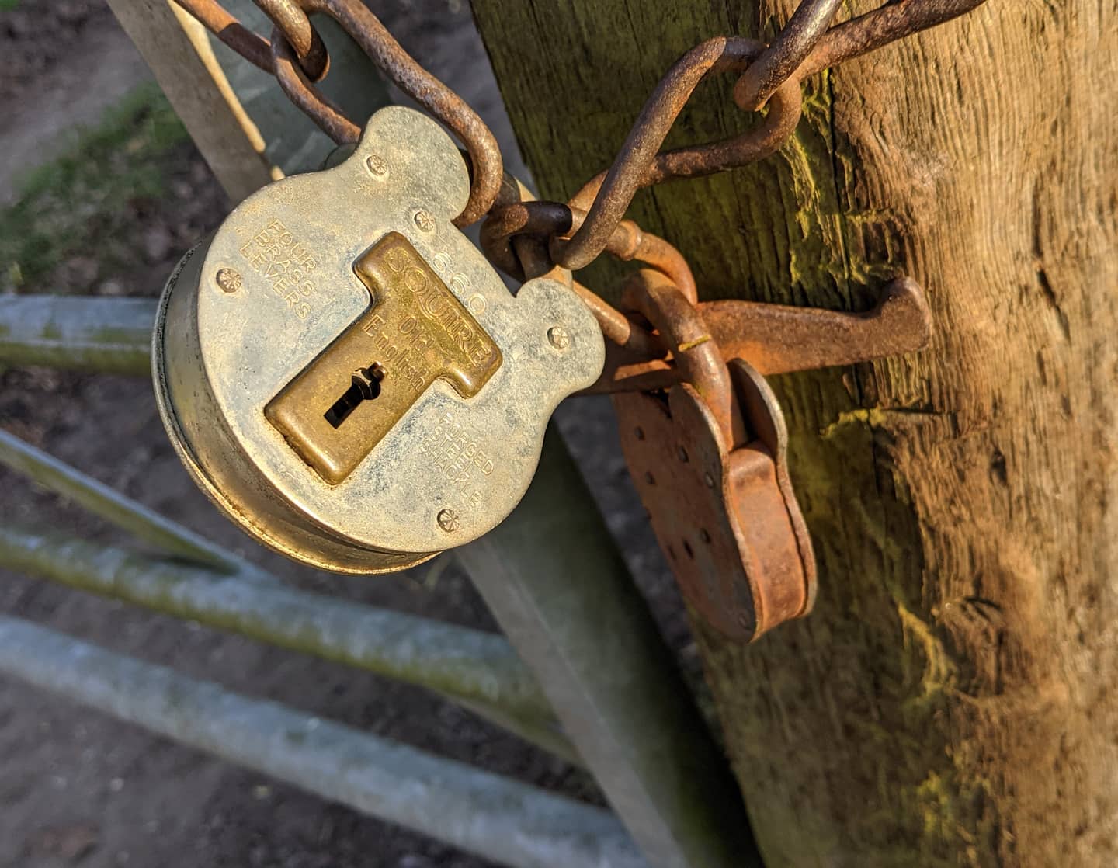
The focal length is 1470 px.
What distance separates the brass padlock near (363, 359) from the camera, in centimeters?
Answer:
about 23.0 centimeters
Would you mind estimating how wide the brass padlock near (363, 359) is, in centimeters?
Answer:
about 6.9 centimeters
